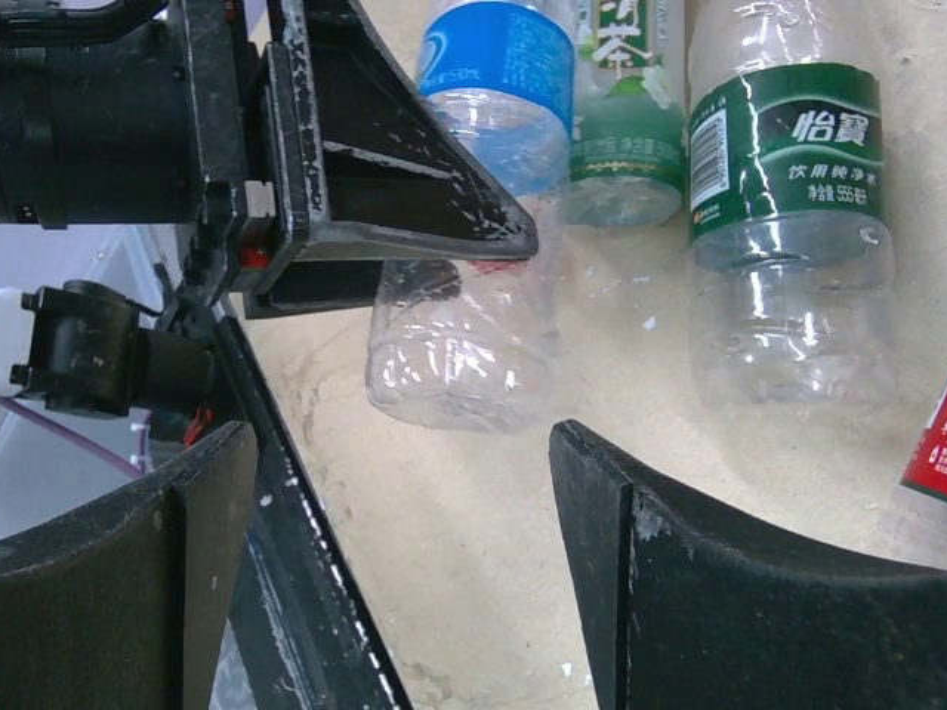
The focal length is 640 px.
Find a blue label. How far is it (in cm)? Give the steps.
Pixel: (499, 48)
Opposite edges: (425, 38), (573, 77)
Size in pixels = √((573 − 425)² + (77 − 38)²) = 153 px
True size ≈ 5.5 cm
Depth = focal length × true size / size in pixels = 640 × 5.5 / 153 = 23.0 cm
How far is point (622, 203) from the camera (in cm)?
27.7
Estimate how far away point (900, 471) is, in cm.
22.6
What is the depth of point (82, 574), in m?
0.070
